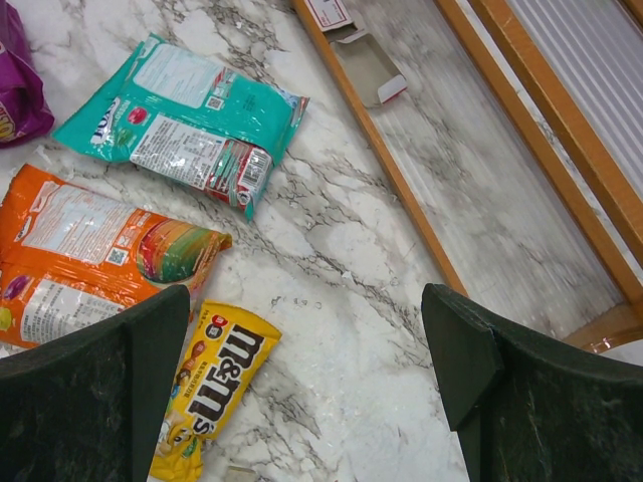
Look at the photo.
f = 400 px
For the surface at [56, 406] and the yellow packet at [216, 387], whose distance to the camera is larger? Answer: yellow packet at [216, 387]
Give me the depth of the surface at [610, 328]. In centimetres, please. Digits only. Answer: 33.3
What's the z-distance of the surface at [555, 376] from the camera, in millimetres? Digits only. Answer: 68
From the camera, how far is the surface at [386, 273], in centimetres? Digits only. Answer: 35.2
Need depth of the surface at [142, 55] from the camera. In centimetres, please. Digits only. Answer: 33.8
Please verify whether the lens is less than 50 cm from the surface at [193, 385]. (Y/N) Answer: Y.
